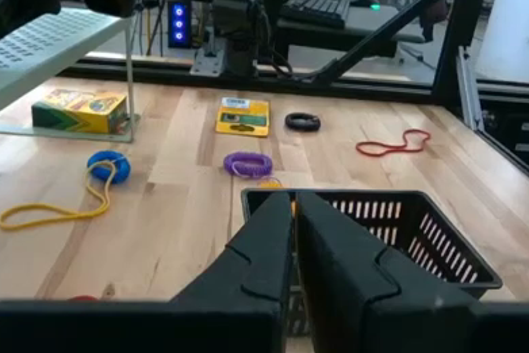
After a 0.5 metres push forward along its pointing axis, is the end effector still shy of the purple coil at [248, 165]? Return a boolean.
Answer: false
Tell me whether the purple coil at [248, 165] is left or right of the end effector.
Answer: left
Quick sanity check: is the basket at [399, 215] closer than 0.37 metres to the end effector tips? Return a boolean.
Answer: true
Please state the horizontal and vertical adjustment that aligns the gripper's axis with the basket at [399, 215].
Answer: right by 0.114 metres; down by 0.141 metres
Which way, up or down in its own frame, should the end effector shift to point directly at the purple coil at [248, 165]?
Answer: down
